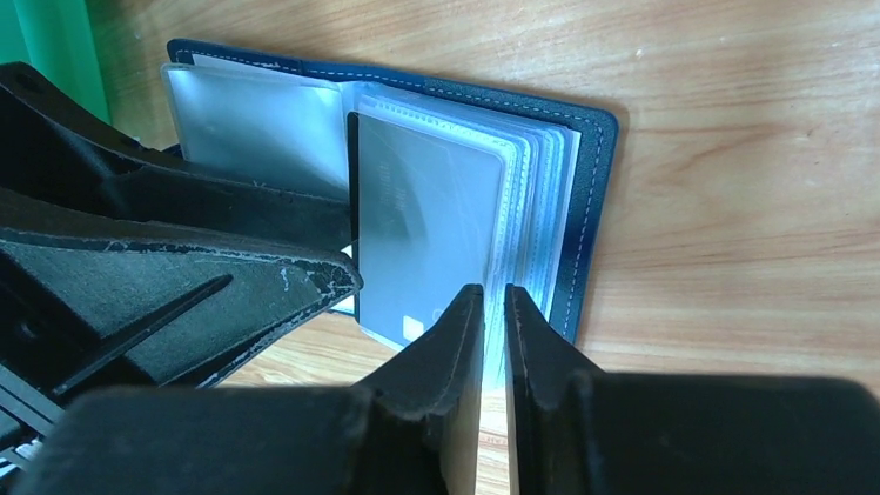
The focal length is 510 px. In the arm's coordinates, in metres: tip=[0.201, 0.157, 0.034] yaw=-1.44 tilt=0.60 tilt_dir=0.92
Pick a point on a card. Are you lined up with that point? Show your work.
Card: at (423, 228)
Going straight down, the gripper lands at: (508, 260)
Offset right in the picture ≈ -0.022 m
Offset up in the picture ≈ 0.014 m
Picture right, in the arm's axes = (cos(yaw), sin(yaw)) = (cos(-1.44), sin(-1.44)) = (0.130, -0.991)
Picture up, in the arm's axes = (-sin(yaw), cos(yaw)) = (0.991, 0.130)
Move = offset right · picture right + offset up · picture up = -0.022 · (0.130, -0.991) + 0.014 · (0.991, 0.130) = (0.011, 0.024) m
New position = tip + move = (0.201, 0.157) + (0.011, 0.024) = (0.212, 0.181) m
Distance to move = √(0.011² + 0.024²) = 0.026 m
Lined up (within 0.02 m)? 0.026 ≥ 0.02, so no
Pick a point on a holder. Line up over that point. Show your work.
Holder: at (593, 193)
Going straight down, the gripper lands at: (508, 260)
Offset right in the picture ≈ 0.028 m
Offset up in the picture ≈ 0.030 m
Picture right, in the arm's axes = (cos(yaw), sin(yaw)) = (cos(-1.44), sin(-1.44)) = (0.130, -0.991)
Picture up, in the arm's axes = (-sin(yaw), cos(yaw)) = (0.991, 0.130)
Move = offset right · picture right + offset up · picture up = 0.028 · (0.130, -0.991) + 0.030 · (0.991, 0.130) = (0.033, -0.024) m
New position = tip + move = (0.201, 0.157) + (0.033, -0.024) = (0.234, 0.133) m
Distance to move = √(0.033² + (-0.024)²) = 0.041 m
Already lined up (within 0.02 m)? 0.041 ≥ 0.02, so no
